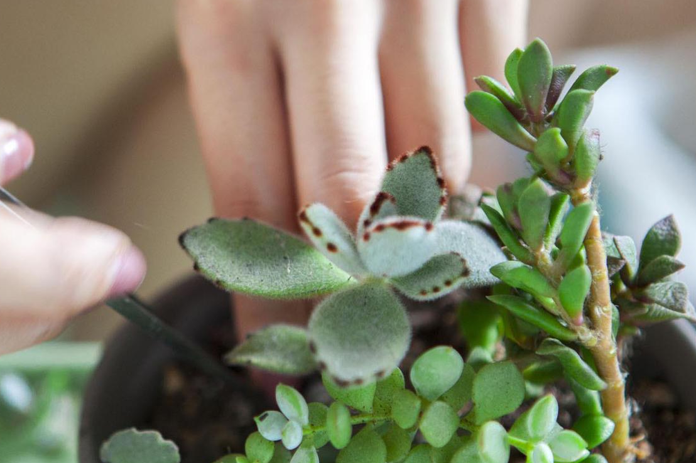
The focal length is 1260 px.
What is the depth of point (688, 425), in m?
0.35
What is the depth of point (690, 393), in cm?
34.7
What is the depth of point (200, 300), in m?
0.40
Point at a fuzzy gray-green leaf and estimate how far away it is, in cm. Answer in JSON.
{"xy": [261, 260], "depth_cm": 30.3}
